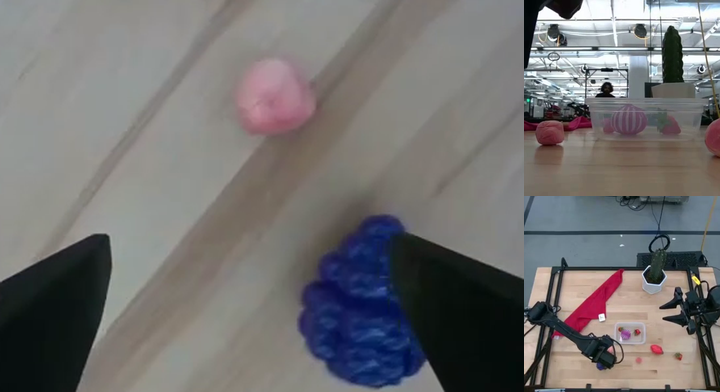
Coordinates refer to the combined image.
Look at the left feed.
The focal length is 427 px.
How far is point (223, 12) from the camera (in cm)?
16.5
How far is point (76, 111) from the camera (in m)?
0.18
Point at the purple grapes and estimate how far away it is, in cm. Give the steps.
Pixel: (357, 306)
Endpoints: (344, 239), (369, 386)
Size in the image = sqrt((369 - 344)**2 + (386 - 239)**2) = 149 px
Real size ~ 5.3 cm
Depth = focal length * real size / size in the image = 427 * 5.3 / 149 = 15.2 cm
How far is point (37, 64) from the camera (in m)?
0.17
